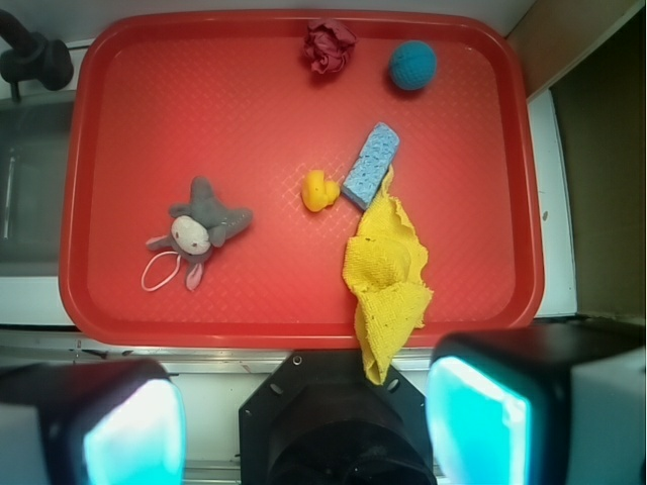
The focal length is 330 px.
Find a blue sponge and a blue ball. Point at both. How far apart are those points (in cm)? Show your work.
Blue sponge: at (370, 165), depth ~ 27.2 cm
Blue ball: at (412, 65), depth ~ 26.9 cm
Offset in the image plane ~ 9.1 cm
Depth offset = 27.2 - 26.9 = 0.3 cm
Total distance = sqrt(offset in the image plane**2 + depth offset**2) = sqrt(9.1**2 + 0.3**2) = 9.1 cm
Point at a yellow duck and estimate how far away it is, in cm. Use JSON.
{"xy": [318, 191], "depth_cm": 26.3}
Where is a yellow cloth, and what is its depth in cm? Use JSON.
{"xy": [387, 278], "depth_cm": 25.5}
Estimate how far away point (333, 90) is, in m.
0.30
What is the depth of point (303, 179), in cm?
29.1
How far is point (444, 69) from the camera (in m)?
0.31
